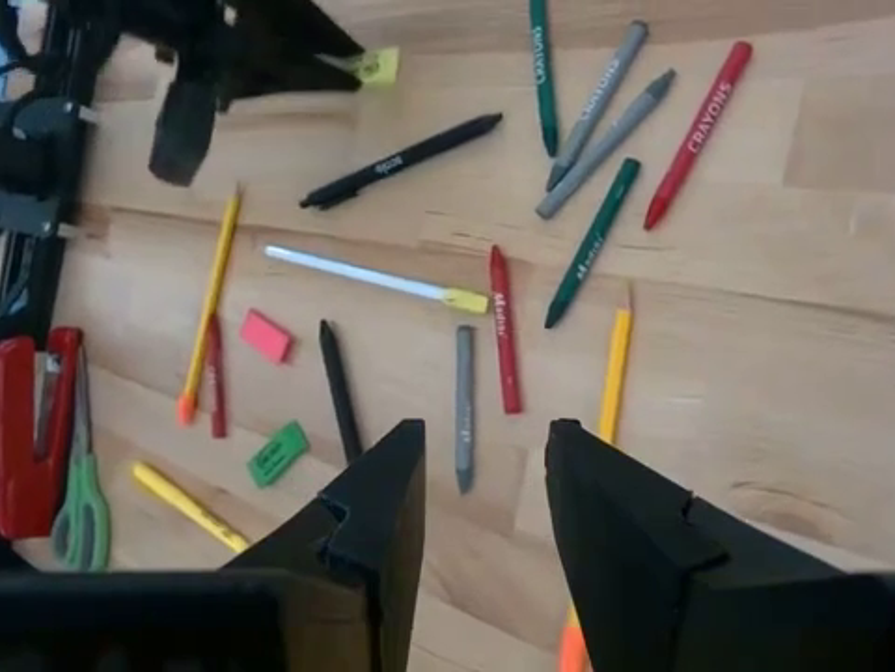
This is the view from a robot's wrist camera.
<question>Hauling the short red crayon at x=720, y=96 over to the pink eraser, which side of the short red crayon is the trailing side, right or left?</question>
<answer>right</answer>
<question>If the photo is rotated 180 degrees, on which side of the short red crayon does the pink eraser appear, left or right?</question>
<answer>right</answer>
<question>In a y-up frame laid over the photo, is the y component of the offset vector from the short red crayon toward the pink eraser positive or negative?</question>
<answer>negative</answer>
